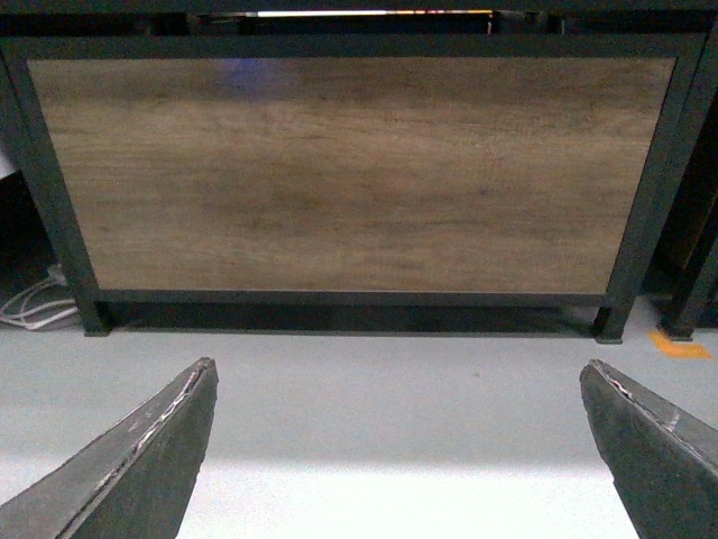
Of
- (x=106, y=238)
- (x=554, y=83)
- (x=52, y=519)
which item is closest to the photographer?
(x=52, y=519)

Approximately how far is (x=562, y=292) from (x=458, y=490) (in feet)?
1.448

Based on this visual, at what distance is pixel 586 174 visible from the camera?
750 mm

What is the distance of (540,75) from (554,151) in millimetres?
123

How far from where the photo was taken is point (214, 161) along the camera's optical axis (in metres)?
0.751

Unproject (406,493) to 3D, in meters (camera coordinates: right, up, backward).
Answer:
(0.068, -0.314, -0.638)

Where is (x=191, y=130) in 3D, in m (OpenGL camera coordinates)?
(-0.274, 0.235, -0.726)

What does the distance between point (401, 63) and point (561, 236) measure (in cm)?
41.9

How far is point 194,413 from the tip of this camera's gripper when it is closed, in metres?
0.043

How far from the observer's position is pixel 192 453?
0.288 feet

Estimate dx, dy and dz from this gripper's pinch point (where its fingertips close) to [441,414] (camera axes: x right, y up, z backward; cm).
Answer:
(13.2, -21.5, -65.6)

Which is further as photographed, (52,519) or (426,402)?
(426,402)

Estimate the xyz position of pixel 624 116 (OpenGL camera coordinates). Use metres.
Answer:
(0.419, 0.250, -0.699)

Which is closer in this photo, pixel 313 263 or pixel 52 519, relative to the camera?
pixel 52 519

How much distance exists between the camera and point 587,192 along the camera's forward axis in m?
0.768

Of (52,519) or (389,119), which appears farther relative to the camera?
(389,119)

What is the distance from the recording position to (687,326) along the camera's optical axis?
91.4 centimetres

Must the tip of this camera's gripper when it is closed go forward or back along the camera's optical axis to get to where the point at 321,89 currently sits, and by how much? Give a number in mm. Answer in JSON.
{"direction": "forward", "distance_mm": 587}

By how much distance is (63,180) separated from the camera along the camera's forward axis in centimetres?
77.0

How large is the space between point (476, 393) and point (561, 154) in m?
0.431

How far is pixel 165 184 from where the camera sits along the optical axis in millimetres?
778

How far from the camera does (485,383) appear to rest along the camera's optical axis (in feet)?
2.638

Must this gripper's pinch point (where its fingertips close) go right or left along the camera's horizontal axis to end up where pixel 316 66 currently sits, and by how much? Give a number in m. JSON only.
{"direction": "left", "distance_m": 0.072}

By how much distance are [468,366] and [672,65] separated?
57.6cm

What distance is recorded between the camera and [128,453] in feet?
0.229

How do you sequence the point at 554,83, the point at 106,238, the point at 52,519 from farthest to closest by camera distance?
the point at 106,238, the point at 554,83, the point at 52,519

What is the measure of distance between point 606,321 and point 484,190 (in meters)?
0.399
